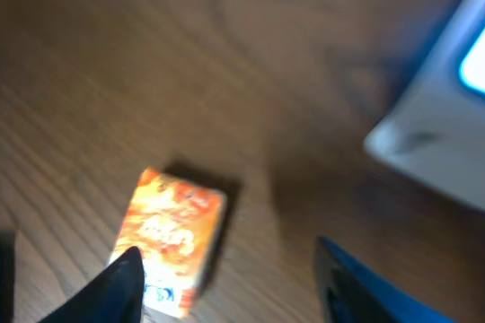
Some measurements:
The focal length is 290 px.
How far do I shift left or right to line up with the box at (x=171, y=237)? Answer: Left 2.8 centimetres.
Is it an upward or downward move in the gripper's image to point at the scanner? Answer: Up.
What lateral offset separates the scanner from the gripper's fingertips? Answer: Right 11.3 centimetres.
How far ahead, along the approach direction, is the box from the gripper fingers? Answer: About 5.9 centimetres.
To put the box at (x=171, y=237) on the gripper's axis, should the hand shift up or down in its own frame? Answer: Down.
